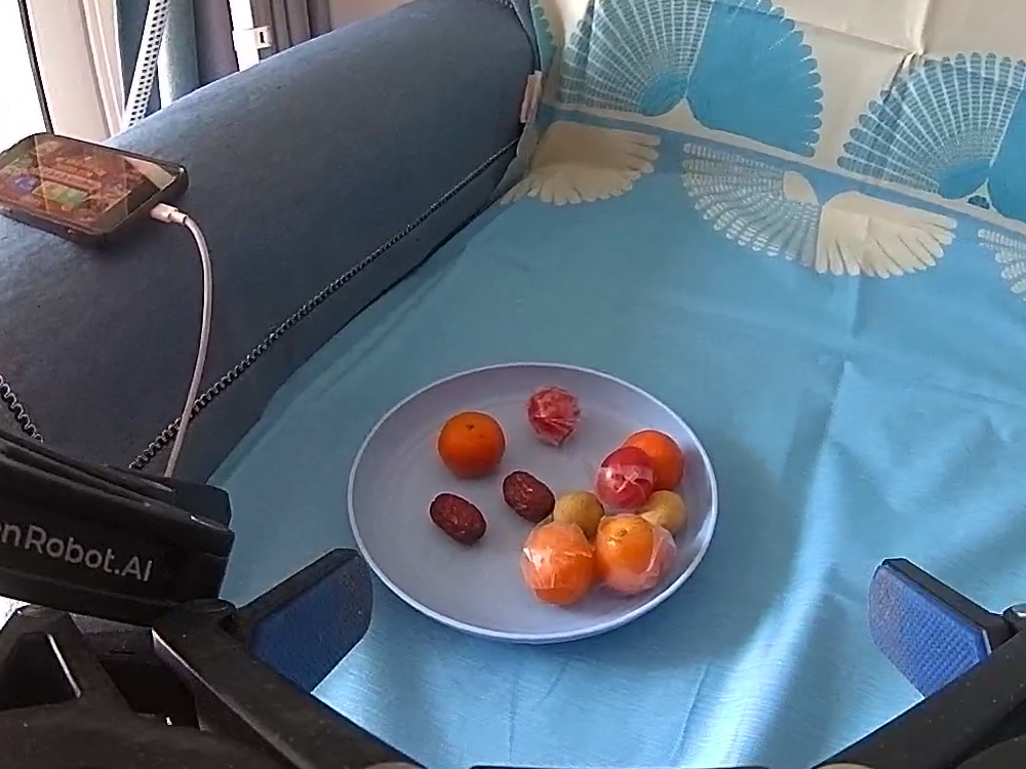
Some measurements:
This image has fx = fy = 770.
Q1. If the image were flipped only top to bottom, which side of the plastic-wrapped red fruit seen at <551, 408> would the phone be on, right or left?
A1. left

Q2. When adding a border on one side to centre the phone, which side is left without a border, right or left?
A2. right

